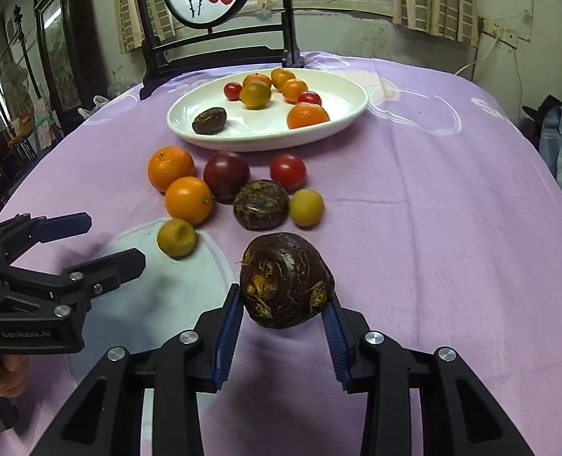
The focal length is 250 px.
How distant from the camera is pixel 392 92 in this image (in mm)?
322

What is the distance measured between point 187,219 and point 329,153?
150 mm

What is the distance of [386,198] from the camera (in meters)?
0.19

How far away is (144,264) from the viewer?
13.3cm

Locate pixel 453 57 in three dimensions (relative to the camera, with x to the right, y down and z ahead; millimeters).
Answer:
(714, -709, 665)

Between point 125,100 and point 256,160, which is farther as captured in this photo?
point 125,100

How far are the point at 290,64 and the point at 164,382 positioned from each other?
497 millimetres

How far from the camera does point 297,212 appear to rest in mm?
173

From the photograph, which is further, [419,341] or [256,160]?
[256,160]

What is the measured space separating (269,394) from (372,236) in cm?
12.5

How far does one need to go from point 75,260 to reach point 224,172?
0.557 ft

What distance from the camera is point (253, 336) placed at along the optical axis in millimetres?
133

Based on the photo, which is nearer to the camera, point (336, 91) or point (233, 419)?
point (233, 419)

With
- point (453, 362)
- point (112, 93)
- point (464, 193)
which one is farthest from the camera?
point (112, 93)

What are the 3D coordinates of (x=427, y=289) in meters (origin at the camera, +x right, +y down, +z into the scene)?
(0.094, 0.040, 0.139)

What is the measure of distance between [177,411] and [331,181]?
201 mm

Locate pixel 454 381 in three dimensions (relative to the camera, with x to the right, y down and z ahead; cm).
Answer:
(5.0, 4.4, 4.8)

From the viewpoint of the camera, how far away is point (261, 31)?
1.216 feet

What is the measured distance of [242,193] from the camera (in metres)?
0.18

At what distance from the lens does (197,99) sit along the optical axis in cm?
32.6

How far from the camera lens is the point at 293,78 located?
0.30m

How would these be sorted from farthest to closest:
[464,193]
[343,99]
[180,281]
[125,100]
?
[125,100], [343,99], [464,193], [180,281]
